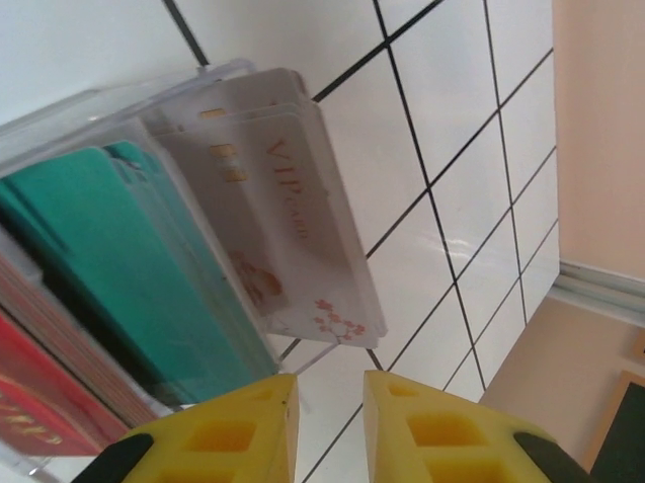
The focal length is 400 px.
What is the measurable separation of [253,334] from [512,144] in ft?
1.014

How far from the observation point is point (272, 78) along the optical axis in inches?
3.52

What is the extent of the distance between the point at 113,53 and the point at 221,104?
0.207ft

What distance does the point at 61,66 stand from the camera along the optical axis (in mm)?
124

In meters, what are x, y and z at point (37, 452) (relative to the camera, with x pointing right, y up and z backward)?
(-0.092, -0.068, -0.128)

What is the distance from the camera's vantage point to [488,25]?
273mm

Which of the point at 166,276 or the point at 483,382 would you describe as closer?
the point at 166,276

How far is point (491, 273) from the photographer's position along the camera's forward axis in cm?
37.9

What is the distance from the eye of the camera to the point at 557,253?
0.500 metres

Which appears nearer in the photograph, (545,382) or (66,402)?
(66,402)

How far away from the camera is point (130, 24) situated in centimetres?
13.3

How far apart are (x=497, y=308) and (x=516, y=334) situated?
9.0 centimetres

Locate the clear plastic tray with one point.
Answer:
(90, 109)

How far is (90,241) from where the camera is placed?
0.318 feet

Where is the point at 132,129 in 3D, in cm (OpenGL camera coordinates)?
(-4.3, 2.5, -8.9)

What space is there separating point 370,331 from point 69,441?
9.9cm

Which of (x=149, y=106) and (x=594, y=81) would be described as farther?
(x=594, y=81)

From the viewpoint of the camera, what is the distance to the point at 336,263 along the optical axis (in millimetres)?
119
